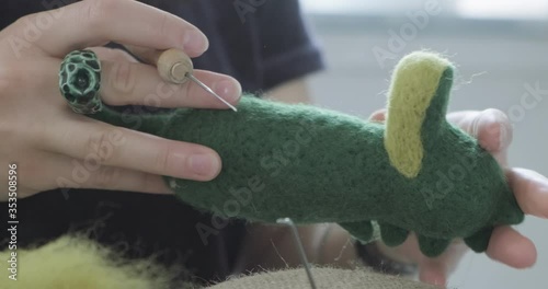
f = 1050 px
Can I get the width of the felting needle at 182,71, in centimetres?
1.3 centimetres
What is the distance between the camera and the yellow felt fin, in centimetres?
43.2 centimetres
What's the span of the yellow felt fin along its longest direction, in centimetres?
5.0 centimetres
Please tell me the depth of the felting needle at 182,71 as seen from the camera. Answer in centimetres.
45.5 centimetres
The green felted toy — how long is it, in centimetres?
17.3 centimetres
